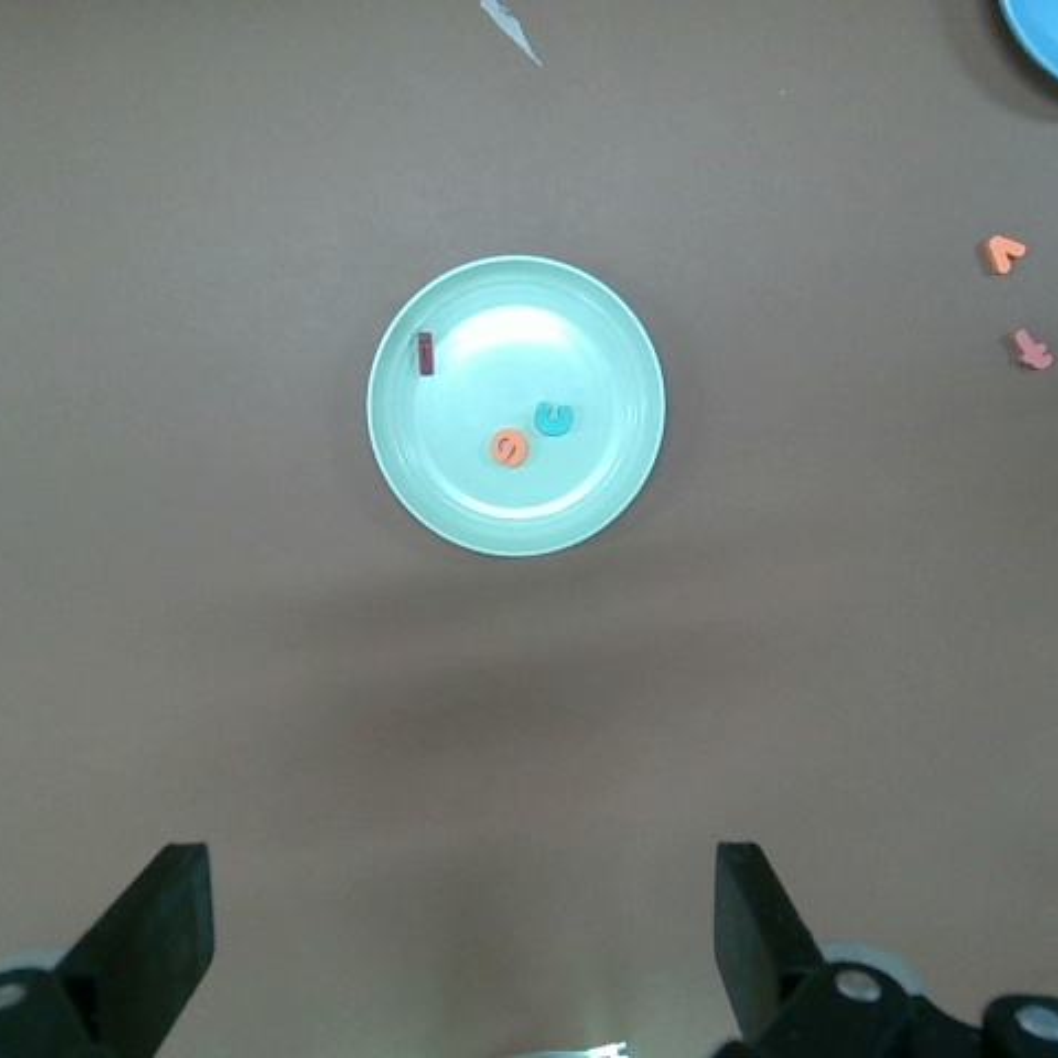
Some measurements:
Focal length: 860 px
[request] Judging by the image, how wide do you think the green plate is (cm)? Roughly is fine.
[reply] 20 centimeters
